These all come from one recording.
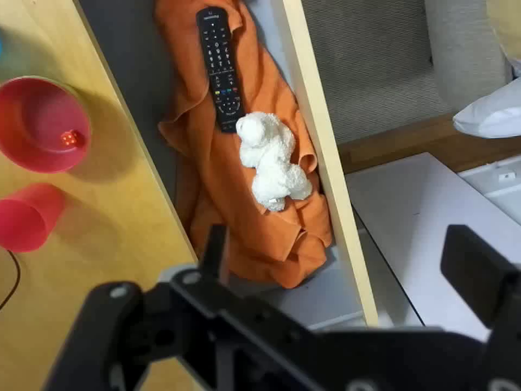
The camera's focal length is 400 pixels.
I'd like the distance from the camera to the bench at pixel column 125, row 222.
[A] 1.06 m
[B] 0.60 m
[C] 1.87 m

B

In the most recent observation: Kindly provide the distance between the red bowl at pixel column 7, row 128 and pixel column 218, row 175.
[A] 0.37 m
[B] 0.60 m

A

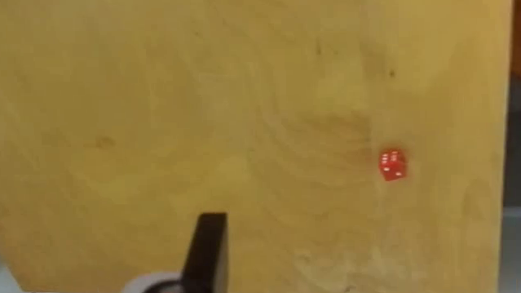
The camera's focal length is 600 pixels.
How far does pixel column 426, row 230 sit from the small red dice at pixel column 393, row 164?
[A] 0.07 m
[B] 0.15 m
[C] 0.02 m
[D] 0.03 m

A

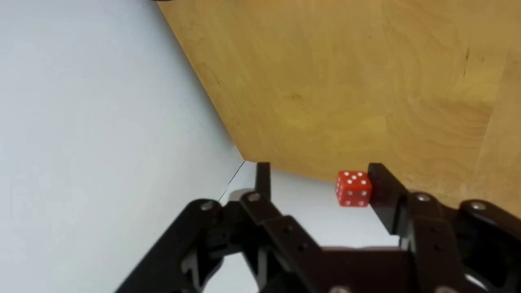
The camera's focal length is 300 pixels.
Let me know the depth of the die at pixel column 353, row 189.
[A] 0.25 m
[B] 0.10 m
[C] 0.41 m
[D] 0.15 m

D

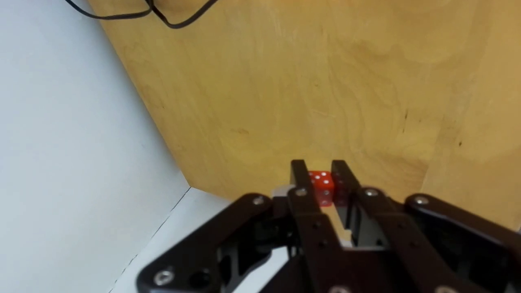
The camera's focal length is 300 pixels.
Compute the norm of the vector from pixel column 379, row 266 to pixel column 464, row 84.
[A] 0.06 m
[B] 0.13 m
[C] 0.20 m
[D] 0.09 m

C

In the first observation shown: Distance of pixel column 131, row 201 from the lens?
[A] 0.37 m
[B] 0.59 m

B

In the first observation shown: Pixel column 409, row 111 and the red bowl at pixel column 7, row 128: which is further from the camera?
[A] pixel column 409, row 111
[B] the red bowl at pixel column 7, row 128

A

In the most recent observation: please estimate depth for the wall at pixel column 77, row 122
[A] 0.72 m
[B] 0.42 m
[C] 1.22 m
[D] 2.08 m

B

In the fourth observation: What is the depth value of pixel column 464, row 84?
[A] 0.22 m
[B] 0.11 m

A

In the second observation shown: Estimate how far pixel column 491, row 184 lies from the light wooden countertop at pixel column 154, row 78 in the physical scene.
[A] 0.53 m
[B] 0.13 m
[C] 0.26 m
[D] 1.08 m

C

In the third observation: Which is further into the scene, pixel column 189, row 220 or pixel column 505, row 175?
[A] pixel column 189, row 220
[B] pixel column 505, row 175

B

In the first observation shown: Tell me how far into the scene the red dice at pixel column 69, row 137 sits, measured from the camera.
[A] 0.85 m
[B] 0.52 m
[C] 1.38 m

B

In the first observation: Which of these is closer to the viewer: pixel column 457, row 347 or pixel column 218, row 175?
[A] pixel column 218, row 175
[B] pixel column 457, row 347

B

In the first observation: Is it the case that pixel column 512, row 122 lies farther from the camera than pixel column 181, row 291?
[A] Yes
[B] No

A

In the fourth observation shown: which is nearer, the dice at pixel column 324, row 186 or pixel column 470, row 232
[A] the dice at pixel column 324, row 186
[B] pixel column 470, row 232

B

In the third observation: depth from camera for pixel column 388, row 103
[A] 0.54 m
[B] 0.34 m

B

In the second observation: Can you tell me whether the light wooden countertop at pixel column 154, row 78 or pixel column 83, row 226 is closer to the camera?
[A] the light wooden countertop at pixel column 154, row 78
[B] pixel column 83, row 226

A

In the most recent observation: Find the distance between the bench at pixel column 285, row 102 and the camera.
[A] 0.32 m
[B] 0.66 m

A

